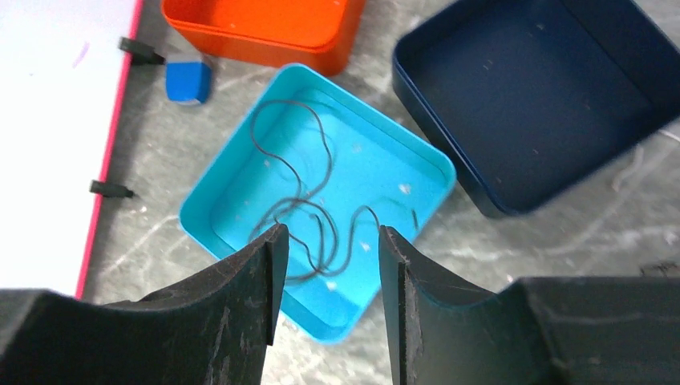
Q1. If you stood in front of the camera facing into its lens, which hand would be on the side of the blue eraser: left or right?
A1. right

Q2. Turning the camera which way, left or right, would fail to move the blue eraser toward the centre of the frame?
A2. right

